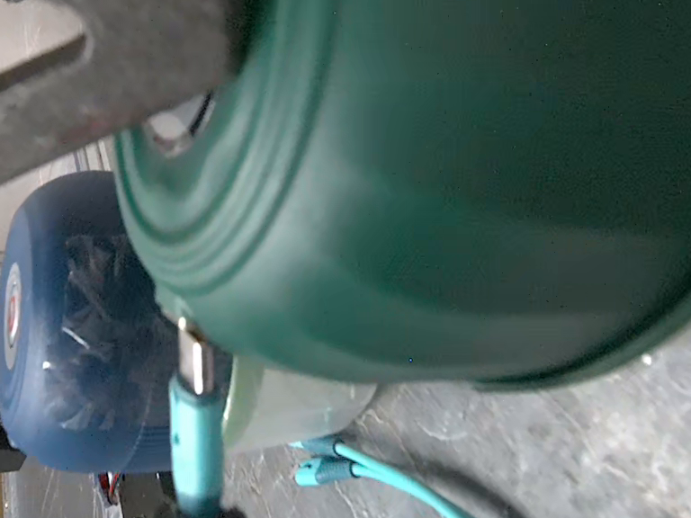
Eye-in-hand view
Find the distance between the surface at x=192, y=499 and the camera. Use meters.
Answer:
0.086
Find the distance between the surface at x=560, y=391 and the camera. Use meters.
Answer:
0.166
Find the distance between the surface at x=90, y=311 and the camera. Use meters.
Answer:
0.147
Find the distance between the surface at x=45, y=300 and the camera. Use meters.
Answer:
0.146
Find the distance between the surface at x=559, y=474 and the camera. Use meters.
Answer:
0.167
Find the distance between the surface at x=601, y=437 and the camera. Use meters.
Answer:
0.159
